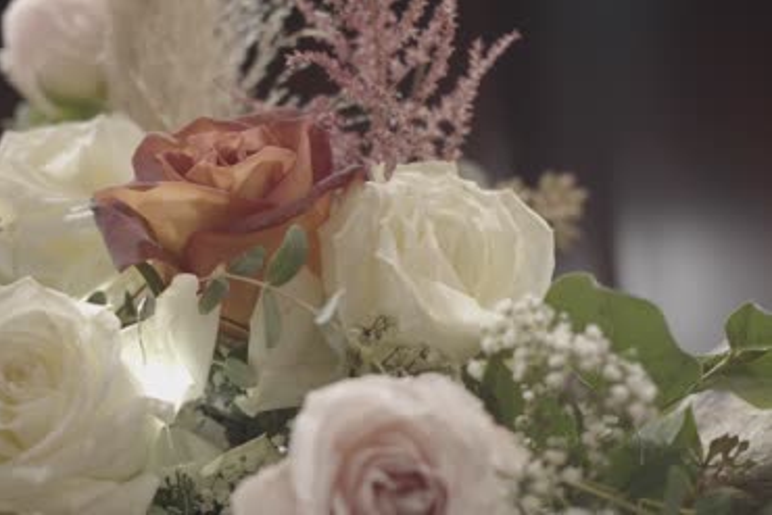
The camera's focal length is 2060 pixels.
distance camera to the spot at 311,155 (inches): 22.9
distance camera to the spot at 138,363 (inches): 22.3
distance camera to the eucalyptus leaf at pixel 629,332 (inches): 22.1
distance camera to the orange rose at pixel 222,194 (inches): 22.6
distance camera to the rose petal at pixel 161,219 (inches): 22.9
